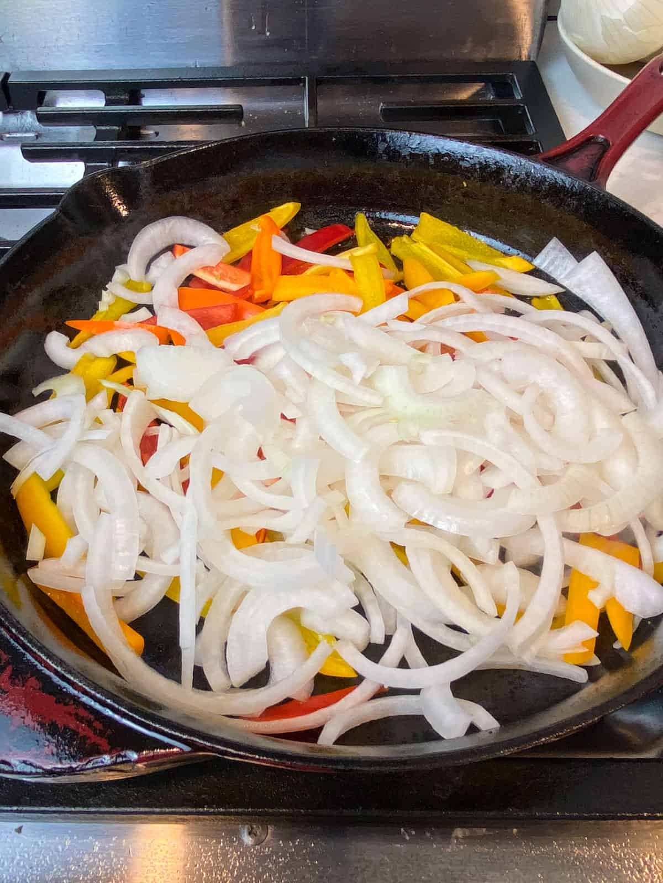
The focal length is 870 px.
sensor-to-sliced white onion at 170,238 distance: 43.6 centimeters
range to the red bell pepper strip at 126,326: 40.6 centimeters
